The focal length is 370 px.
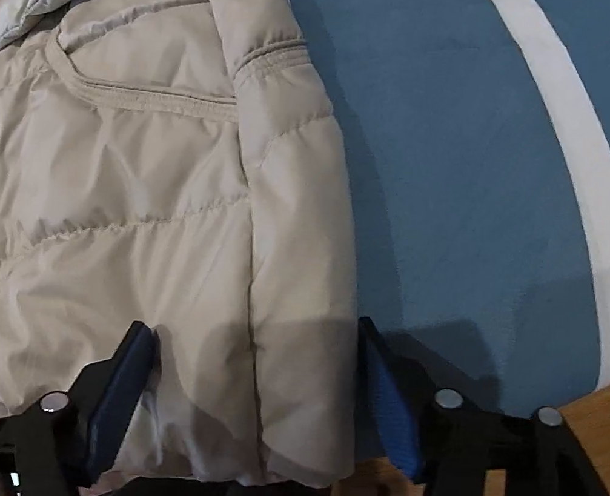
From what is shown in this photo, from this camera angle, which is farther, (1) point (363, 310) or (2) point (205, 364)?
(1) point (363, 310)

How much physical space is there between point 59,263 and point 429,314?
0.477 feet

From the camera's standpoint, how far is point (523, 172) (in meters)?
0.133

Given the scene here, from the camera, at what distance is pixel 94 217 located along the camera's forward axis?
131 millimetres

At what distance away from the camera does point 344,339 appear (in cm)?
10.4

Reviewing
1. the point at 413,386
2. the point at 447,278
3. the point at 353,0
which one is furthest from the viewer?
the point at 353,0

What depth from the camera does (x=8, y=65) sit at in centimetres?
16.8

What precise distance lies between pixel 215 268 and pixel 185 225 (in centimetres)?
2.4

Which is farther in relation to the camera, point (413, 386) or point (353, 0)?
point (353, 0)

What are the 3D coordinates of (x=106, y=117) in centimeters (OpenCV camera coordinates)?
(-8.3, -5.6, 13.6)

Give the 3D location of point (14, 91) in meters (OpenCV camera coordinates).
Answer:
(-0.162, -0.089, 0.151)

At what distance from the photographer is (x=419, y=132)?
0.145 metres

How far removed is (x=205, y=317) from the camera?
106 millimetres

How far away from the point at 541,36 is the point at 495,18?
0.026 metres

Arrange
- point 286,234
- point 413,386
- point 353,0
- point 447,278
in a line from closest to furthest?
1. point 413,386
2. point 286,234
3. point 447,278
4. point 353,0

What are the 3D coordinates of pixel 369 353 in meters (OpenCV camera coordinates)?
(0.019, 0.031, 0.106)

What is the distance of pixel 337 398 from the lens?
9.8 centimetres

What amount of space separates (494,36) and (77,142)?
202mm

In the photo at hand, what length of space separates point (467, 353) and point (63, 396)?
0.129m

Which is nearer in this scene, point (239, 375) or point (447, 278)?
point (239, 375)

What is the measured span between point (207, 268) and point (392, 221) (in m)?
0.072

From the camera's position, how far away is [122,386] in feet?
0.268

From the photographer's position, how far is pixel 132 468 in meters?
0.100
